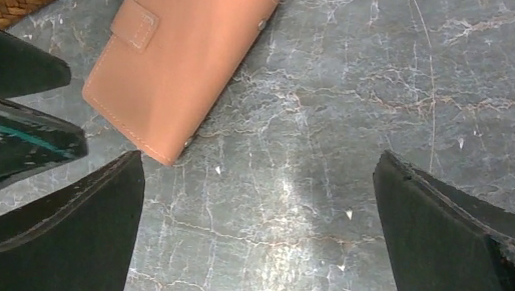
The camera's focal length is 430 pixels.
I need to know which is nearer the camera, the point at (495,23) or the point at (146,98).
the point at (495,23)
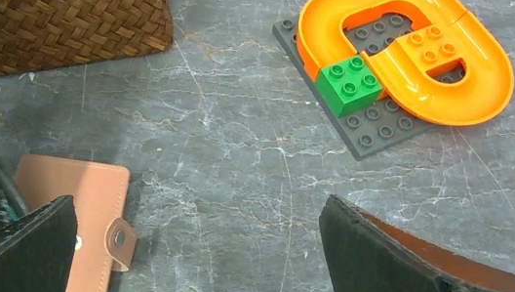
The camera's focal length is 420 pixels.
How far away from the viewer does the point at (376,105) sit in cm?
about 31.4 centimeters
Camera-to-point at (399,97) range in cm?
about 29.5 centimeters
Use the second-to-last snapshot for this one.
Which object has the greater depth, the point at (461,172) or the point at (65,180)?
the point at (65,180)
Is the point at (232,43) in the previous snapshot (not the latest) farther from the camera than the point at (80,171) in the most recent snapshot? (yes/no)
no
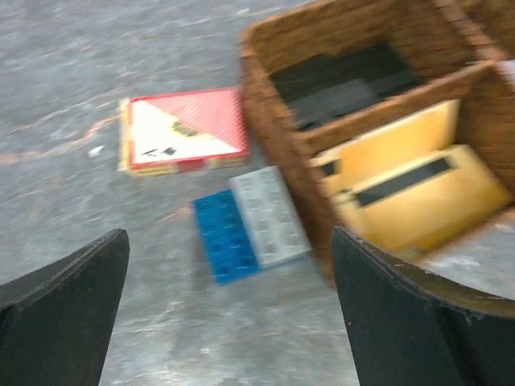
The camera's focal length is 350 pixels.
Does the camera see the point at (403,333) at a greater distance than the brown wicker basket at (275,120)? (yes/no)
no
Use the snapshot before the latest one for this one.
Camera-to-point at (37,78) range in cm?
about 30.9 centimeters
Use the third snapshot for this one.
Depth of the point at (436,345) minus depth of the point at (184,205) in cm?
about -20.1 centimeters
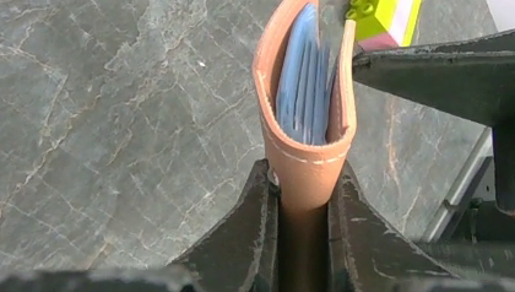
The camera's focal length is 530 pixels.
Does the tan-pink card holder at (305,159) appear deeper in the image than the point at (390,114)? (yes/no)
no
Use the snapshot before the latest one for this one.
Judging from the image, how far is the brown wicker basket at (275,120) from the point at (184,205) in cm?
about 10.0 centimeters
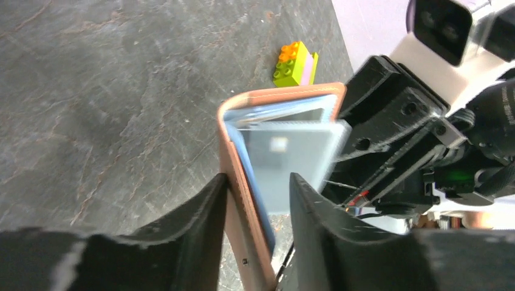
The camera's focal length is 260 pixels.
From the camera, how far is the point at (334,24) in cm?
about 54.9 centimeters
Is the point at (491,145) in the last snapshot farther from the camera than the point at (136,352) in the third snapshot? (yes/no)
no
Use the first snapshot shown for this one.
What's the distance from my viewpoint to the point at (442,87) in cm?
about 18.6 centimeters
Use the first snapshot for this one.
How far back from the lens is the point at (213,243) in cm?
about 22.8 centimeters
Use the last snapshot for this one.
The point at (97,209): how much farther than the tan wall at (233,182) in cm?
about 5.7 centimeters
